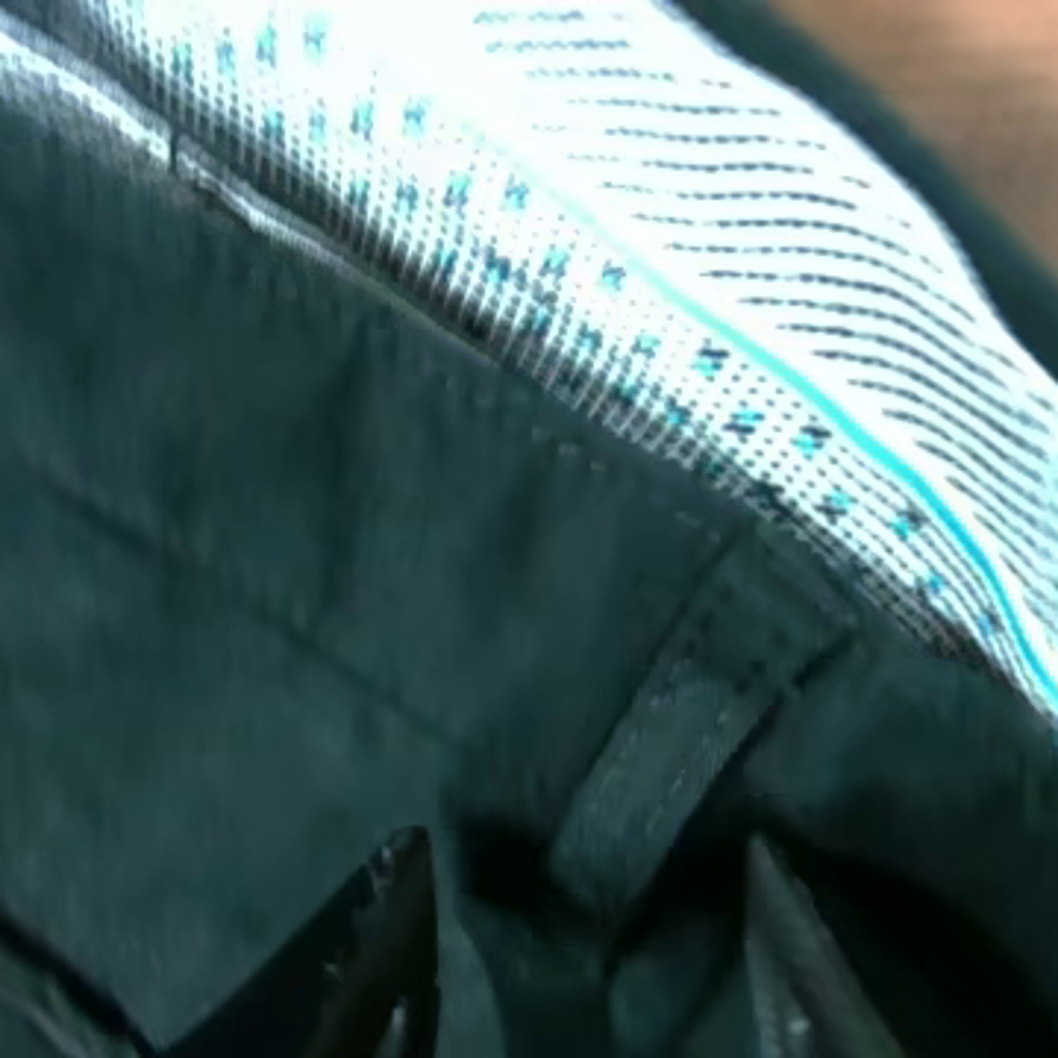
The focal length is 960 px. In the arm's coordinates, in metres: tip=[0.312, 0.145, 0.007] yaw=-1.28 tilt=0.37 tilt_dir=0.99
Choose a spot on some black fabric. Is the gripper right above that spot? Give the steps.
Black fabric: pixel (192, 592)
Spot straight below the gripper: (638, 831)
Gap right in the picture ≈ -0.061 m
Gap up in the picture ≈ 0.022 m
Picture right, in the arm's axes = (cos(yaw), sin(yaw)) = (cos(-1.28), sin(-1.28)) = (0.287, -0.958)
Picture up, in the arm's axes = (-sin(yaw), cos(yaw)) = (0.958, 0.287)
Move = gap right · picture right + gap up · picture up = -0.061 · (0.287, -0.958) + 0.022 · (0.958, 0.287) = (0.004, 0.065) m
Target = tip + move = (0.312, 0.145) + (0.004, 0.065) = (0.316, 0.210) m
Distance to move = √(0.004² + 0.065²) = 0.065 m
Lined up (within 0.02 m)? 0.065 ≥ 0.02, so no
